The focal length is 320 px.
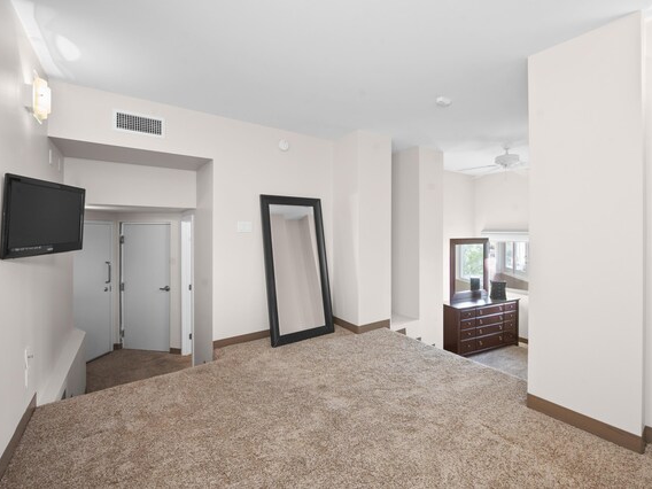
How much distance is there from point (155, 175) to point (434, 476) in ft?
13.0

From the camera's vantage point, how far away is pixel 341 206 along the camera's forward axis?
4129 mm

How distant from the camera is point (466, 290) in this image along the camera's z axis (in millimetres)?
6075

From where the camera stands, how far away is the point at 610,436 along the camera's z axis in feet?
6.15

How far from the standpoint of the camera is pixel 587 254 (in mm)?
1973

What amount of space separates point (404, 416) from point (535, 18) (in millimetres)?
2614

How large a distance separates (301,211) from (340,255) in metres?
0.75

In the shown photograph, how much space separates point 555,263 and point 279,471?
2.11 metres

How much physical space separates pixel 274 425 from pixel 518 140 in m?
4.45

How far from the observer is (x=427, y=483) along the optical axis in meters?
1.56

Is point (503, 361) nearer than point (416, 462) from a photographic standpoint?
No

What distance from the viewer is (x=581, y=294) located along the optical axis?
2.00 meters

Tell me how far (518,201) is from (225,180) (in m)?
5.12

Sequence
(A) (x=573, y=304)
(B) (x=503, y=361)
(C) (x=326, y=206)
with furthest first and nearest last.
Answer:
(B) (x=503, y=361) > (C) (x=326, y=206) > (A) (x=573, y=304)

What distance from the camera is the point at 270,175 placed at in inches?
151

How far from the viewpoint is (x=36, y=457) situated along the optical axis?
5.90 ft

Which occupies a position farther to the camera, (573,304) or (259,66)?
(259,66)

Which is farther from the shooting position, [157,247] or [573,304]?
[157,247]

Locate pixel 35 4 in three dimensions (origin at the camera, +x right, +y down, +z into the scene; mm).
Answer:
(-1659, -1374, 1883)

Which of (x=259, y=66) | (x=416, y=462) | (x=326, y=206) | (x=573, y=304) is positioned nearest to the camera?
(x=416, y=462)

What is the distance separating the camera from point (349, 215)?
158 inches

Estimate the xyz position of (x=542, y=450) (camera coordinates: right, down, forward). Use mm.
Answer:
(1229, 1168, 1791)

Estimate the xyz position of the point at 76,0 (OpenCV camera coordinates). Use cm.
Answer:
(-139, -136, 183)
